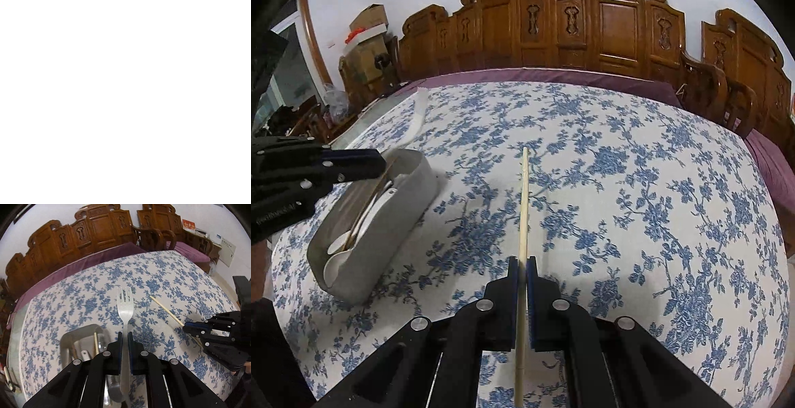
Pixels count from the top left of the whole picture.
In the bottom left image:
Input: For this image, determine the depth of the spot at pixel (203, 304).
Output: 10.2 in.
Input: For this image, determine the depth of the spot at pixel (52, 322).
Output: 11.5 in.
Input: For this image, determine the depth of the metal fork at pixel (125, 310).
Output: 5.9 in.
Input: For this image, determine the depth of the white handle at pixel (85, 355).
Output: 8.3 in.
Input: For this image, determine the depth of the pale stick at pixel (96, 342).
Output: 9.0 in.
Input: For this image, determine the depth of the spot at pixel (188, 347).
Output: 7.8 in.
